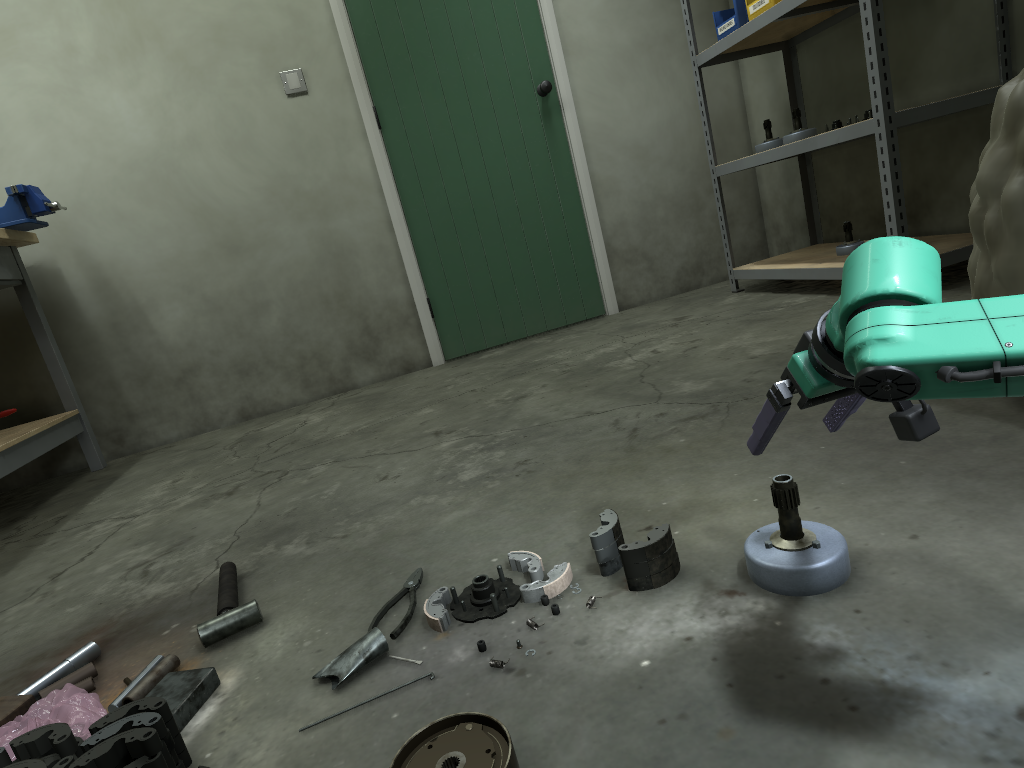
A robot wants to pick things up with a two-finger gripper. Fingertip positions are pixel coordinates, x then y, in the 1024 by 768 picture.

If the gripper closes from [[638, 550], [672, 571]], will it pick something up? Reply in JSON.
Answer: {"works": true}

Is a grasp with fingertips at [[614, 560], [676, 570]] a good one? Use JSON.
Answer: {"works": true}

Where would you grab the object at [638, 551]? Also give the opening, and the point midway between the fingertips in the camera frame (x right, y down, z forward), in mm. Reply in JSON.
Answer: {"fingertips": [[621, 574], [681, 548]], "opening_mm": 87, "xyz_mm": [176, 222, 807]}

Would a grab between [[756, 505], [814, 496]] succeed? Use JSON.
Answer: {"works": true}

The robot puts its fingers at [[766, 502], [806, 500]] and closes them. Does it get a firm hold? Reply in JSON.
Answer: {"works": true}

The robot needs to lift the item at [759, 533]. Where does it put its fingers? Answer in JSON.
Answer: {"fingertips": [[763, 505], [809, 502]]}

